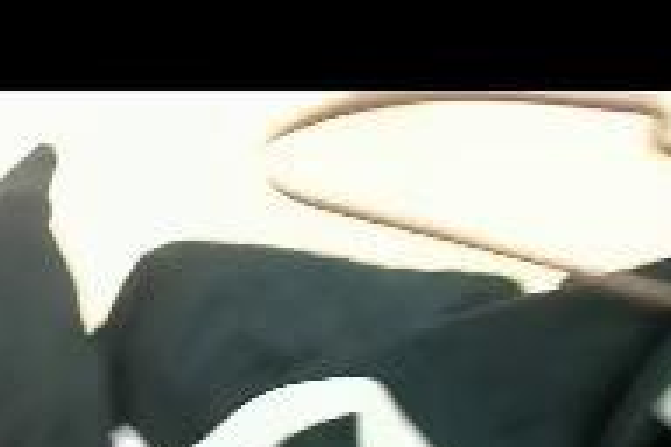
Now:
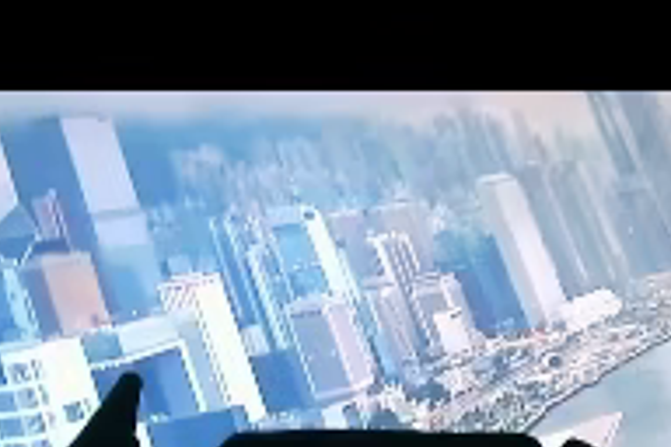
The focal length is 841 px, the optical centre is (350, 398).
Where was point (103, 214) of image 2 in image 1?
out of view
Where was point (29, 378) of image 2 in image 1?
out of view
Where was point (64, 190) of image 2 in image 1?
out of view
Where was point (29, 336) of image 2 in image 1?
out of view
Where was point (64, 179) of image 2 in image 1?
out of view
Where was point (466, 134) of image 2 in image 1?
out of view
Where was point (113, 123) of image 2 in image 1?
out of view
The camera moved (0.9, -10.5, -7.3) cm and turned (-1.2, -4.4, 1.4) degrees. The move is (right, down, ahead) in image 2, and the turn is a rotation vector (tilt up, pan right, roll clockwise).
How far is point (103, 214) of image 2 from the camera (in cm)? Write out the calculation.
In image 1: out of view, so can't triangulate
Depth by eye ≈ 49.5 cm
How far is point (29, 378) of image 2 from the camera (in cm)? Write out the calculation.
In image 1: out of view, so can't triangulate
Depth by eye ≈ 45.2 cm
